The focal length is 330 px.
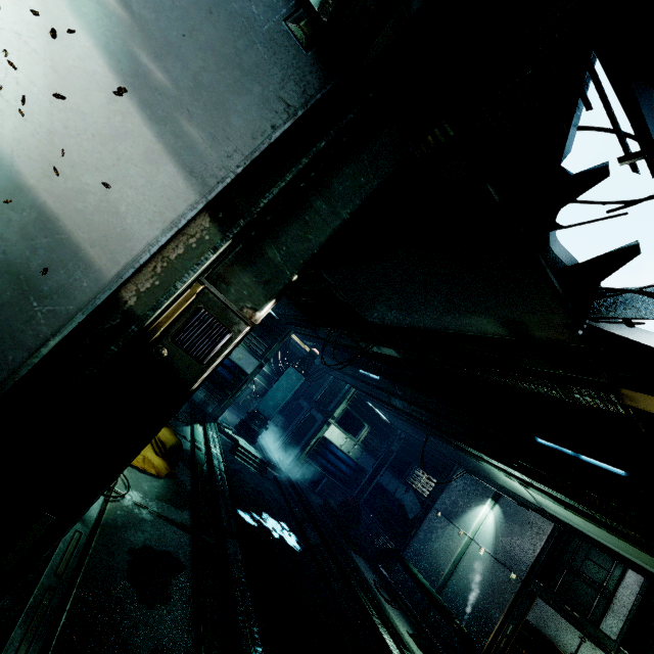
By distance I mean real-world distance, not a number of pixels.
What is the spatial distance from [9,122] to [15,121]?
2cm

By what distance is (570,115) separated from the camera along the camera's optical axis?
175 centimetres

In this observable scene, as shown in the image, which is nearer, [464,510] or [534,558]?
[534,558]

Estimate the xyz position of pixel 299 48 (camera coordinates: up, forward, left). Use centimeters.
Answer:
(121, 143, 12)

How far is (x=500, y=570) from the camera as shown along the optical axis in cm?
895

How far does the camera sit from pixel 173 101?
1.25 m

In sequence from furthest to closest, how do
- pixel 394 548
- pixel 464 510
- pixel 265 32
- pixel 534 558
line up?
pixel 394 548 → pixel 464 510 → pixel 534 558 → pixel 265 32

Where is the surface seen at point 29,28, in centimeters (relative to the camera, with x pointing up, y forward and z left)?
(98, 108, 98)

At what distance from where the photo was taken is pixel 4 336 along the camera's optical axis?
110cm

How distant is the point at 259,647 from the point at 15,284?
495 cm

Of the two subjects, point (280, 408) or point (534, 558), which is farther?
point (280, 408)

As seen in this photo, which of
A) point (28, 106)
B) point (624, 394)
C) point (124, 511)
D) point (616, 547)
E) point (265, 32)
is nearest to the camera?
point (28, 106)

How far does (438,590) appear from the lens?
966 centimetres

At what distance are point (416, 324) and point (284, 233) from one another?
3.52 meters

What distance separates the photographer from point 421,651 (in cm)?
752

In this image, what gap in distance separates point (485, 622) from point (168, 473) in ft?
29.2

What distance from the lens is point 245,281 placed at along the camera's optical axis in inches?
55.2

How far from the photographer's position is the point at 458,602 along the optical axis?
9117 millimetres

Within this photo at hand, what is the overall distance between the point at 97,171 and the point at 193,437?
28.3ft

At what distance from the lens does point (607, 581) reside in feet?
24.4

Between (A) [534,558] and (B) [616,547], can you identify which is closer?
(B) [616,547]

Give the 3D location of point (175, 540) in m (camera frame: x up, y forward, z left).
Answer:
(-2.99, 4.59, 2.13)

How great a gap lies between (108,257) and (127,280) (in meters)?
0.10
